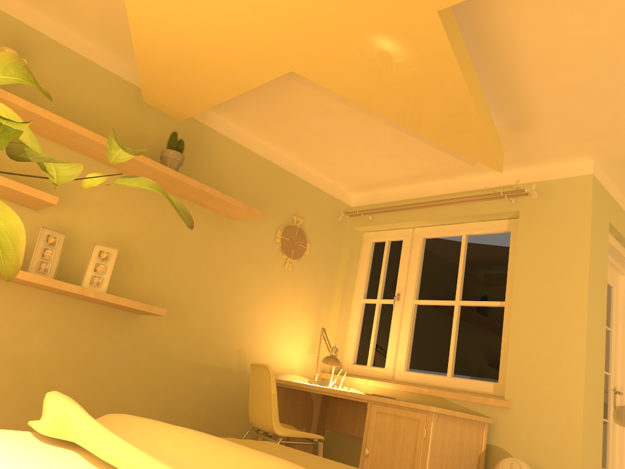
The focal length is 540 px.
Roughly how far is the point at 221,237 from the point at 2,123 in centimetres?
349

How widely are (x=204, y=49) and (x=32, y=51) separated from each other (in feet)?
3.54

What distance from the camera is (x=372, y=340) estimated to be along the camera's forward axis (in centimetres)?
436

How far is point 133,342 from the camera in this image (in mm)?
3282

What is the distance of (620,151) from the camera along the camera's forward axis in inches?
130

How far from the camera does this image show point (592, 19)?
7.61 feet

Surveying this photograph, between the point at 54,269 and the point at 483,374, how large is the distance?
2.74 metres

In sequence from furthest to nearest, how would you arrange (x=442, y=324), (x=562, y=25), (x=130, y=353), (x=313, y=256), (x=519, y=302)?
(x=313, y=256), (x=442, y=324), (x=519, y=302), (x=130, y=353), (x=562, y=25)

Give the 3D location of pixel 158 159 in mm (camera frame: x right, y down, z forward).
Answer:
(-992, -481, 3486)

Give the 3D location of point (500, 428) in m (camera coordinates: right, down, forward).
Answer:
(1.15, 1.18, 3.31)

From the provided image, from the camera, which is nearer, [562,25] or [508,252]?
[562,25]

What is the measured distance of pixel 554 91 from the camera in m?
2.85

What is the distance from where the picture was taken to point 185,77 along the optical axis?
292 cm

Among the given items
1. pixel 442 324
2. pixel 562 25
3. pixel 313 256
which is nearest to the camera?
pixel 562 25

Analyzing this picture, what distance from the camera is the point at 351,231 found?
15.5ft

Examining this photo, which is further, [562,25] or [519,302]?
[519,302]

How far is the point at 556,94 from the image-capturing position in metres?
2.88

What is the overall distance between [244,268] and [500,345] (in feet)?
6.07

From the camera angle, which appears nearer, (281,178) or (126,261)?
(126,261)

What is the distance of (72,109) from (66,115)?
57mm

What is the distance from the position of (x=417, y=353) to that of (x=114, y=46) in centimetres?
293

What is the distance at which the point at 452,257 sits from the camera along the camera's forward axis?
4.12m

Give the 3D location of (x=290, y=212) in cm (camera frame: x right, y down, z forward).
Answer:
(-17, -17, 429)
